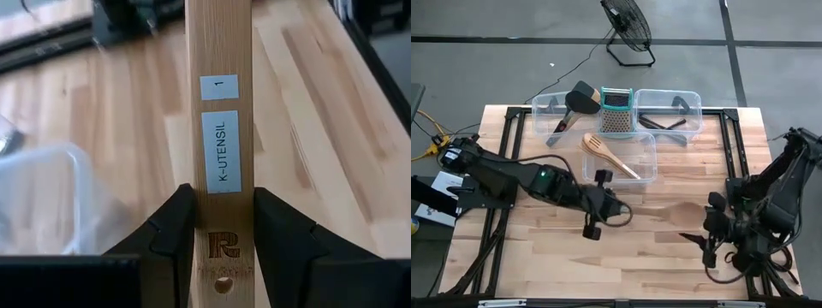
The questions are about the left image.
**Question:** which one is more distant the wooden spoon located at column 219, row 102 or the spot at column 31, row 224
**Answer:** Comparing how far the wooden spoon located at column 219, row 102 and the spot at column 31, row 224 are from the camera, the farther is the spot at column 31, row 224.

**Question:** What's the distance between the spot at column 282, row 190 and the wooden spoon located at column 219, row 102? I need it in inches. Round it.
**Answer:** The distance from the spot at column 282, row 190 to the wooden spoon located at column 219, row 102 is 11 inches.

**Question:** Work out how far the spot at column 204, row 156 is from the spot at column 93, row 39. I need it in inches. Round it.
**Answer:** distance from the spot at column 204, row 156 to the spot at column 93, row 39 is roughly 20 inches

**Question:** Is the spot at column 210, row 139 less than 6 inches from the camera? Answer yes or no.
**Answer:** yes

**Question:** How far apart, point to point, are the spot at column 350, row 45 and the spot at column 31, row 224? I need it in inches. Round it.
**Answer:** The Euclidean distance from the spot at column 350, row 45 to the spot at column 31, row 224 measures 22 inches.

